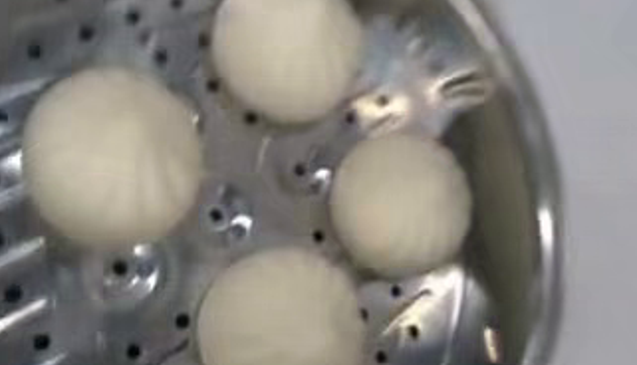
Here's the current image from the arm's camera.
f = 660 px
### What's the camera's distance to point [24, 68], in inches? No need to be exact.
Estimated at 12 in.

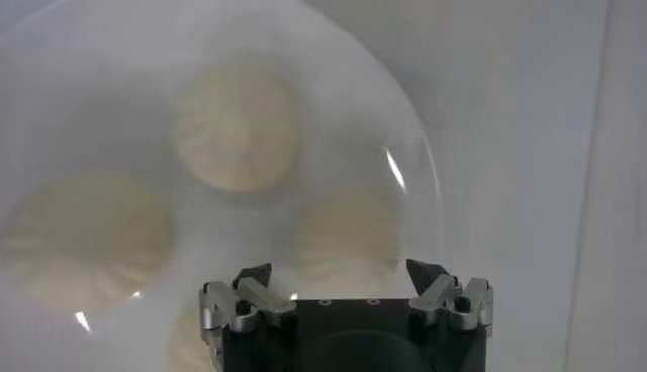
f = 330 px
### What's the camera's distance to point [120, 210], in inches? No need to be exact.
Estimated at 8 in.

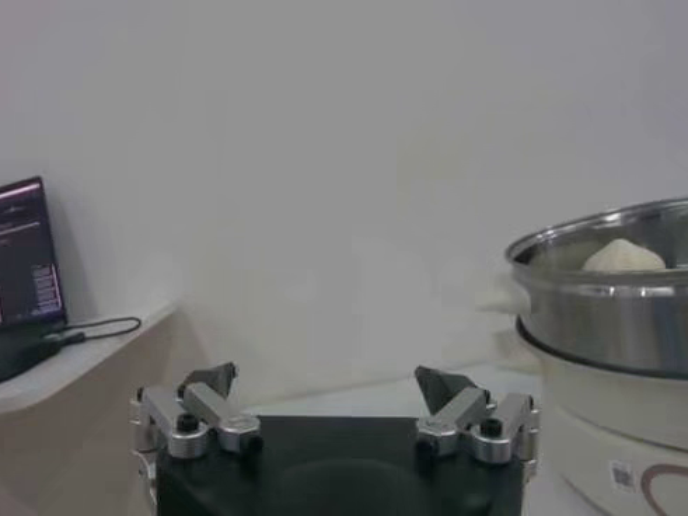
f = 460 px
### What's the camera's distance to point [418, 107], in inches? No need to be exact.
Estimated at 28 in.

